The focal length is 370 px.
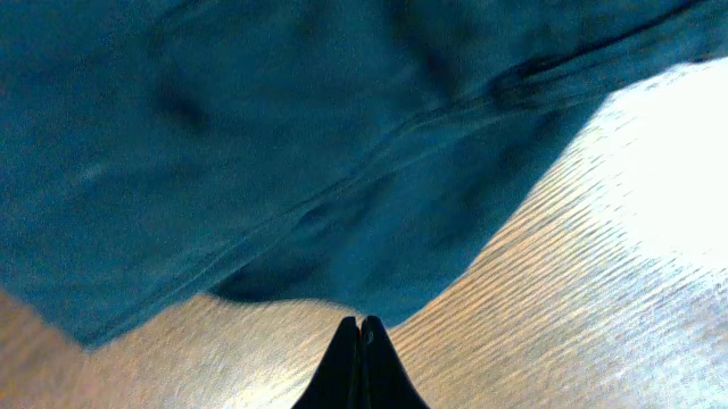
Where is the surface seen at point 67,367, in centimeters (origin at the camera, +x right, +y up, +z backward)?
(-12.2, -6.7, -15.0)

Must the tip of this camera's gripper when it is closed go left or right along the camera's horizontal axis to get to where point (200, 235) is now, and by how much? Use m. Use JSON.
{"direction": "left", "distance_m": 0.058}

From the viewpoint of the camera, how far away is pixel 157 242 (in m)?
0.129

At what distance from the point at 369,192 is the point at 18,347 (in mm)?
158

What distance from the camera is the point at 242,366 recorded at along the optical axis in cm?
14.5

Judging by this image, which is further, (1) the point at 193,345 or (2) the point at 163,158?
(1) the point at 193,345

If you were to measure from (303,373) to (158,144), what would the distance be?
0.099m

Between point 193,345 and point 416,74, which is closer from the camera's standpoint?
point 416,74

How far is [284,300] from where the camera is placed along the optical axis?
0.140m

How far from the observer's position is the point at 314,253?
0.137 meters

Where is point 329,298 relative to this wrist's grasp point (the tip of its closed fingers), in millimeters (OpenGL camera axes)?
(-13, -1, -43)

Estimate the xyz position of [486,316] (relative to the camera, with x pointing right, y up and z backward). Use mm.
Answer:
(45, -41, -137)

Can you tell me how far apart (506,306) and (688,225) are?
2.73 inches

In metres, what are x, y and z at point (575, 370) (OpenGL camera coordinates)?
(0.078, -0.062, -0.137)

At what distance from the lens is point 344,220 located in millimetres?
134

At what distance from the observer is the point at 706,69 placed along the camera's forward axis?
123mm

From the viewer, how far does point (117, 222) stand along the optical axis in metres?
0.126

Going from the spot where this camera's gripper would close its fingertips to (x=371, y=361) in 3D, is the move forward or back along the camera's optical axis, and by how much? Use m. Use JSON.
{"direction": "back", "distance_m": 0.026}

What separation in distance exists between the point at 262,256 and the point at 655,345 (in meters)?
0.149

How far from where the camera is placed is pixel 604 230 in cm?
13.1

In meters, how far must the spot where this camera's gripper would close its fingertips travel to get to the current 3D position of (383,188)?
0.055

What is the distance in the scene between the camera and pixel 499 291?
0.445 ft
